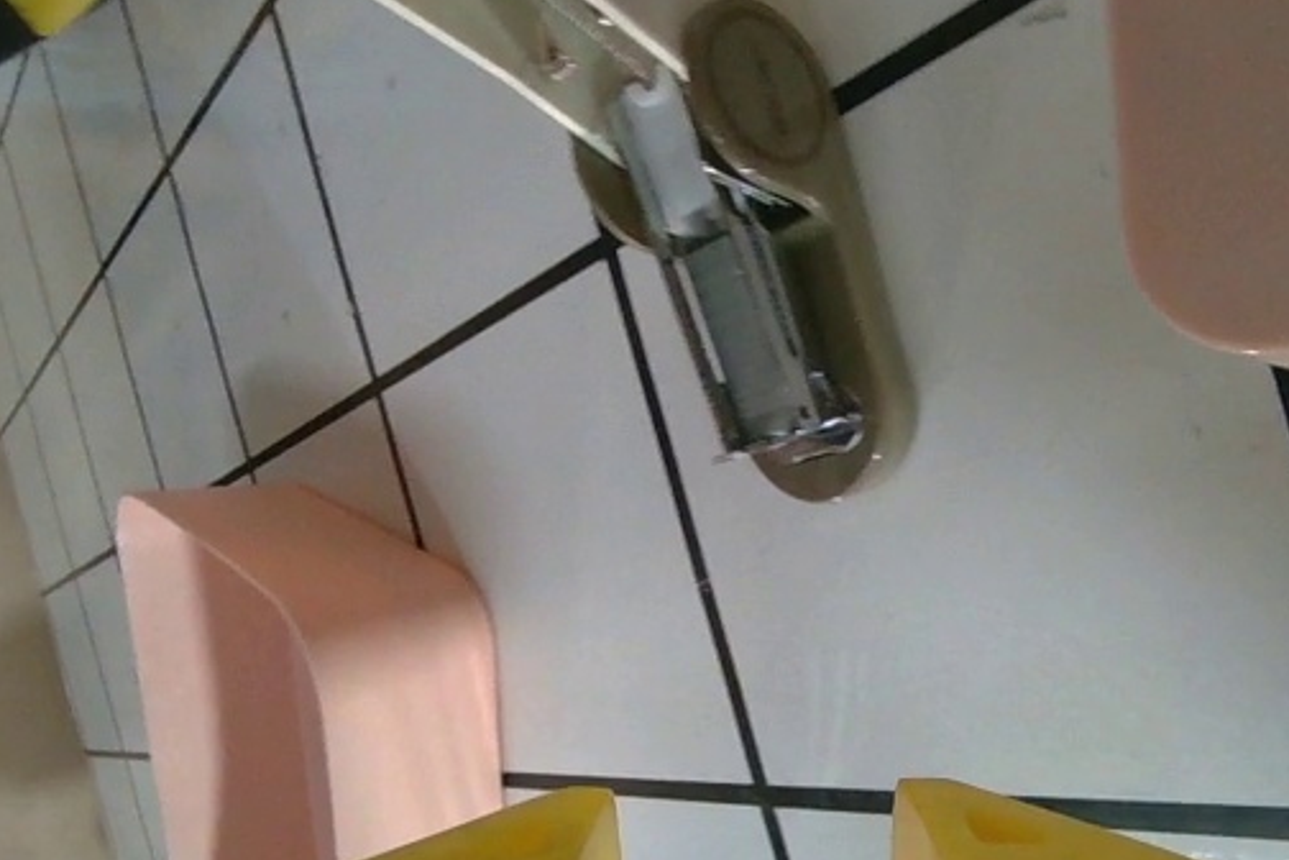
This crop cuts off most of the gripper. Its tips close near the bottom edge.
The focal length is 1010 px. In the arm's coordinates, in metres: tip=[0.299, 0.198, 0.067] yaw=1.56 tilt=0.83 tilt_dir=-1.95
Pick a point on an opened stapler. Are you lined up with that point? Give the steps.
Opened stapler: pixel (796, 341)
Where the gripper would land if it went straight down: (1054, 667)
Gap right in the picture ≈ -0.029 m
Gap up in the picture ≈ 0.042 m
Picture right, in the arm's axes = (cos(yaw), sin(yaw)) = (cos(1.56), sin(1.56)) = (0.011, 1.000)
Picture up, in the arm's axes = (-sin(yaw), cos(yaw)) = (-1.000, 0.011)
Move = gap right × picture right + gap up × picture up = -0.029 × (0.011, 1.000) + 0.042 × (-1.000, 0.011) = (-0.042, -0.029) m
Goal = tip + move = (0.299, 0.198) + (-0.042, -0.029) = (0.257, 0.169) m
Length of the move = √((-0.042)² + (-0.029)²) = 0.051 m
Lined up (within 0.02 m)? 0.051 ≥ 0.02, so no
